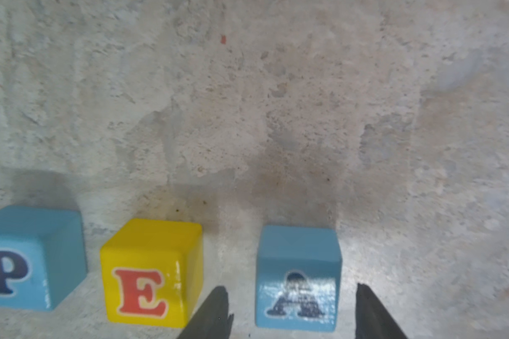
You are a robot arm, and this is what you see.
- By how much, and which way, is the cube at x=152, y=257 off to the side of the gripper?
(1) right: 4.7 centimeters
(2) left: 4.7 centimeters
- 2
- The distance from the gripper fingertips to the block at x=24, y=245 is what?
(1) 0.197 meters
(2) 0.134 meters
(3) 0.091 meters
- 3
